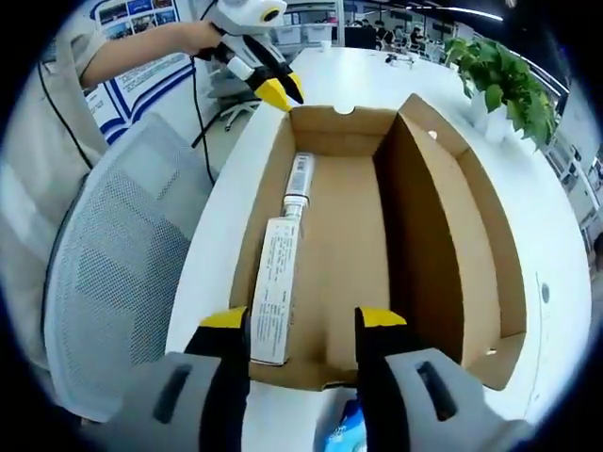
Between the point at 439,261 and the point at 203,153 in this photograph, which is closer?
the point at 439,261

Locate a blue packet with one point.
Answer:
(343, 429)

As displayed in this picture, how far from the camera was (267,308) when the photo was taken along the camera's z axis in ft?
0.430

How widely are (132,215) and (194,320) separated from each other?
0.531 feet

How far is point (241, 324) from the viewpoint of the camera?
0.282 feet

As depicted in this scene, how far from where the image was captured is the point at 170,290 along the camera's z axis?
235 millimetres

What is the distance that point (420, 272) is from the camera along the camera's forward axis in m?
0.155

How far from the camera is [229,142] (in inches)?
68.03

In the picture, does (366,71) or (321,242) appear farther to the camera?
(366,71)

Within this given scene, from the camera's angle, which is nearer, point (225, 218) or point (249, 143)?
point (225, 218)

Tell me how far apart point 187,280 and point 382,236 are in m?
0.248

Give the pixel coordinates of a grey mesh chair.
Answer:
(112, 282)

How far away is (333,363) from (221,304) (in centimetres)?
13.4

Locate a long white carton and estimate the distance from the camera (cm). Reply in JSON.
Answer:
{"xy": [274, 292], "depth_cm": 13.7}

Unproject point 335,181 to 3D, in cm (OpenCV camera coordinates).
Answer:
(4.7, -5.8, 27.0)

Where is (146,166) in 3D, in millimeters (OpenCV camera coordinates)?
(-219, -79, 207)

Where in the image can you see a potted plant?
(504, 81)

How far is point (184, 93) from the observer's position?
1.365 m

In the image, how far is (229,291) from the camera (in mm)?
204

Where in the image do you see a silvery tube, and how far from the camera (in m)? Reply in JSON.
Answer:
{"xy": [300, 179], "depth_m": 0.240}

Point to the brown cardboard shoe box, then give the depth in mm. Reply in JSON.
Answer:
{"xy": [339, 245], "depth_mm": 219}

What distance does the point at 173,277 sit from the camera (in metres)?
0.245

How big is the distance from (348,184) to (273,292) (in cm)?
18.5
